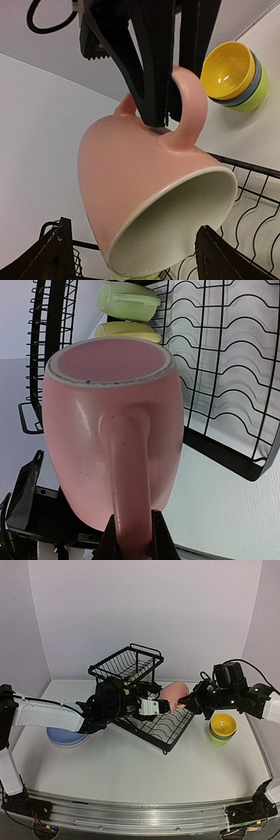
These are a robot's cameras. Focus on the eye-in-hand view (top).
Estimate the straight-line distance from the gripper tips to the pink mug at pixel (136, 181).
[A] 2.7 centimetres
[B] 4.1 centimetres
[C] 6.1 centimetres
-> B
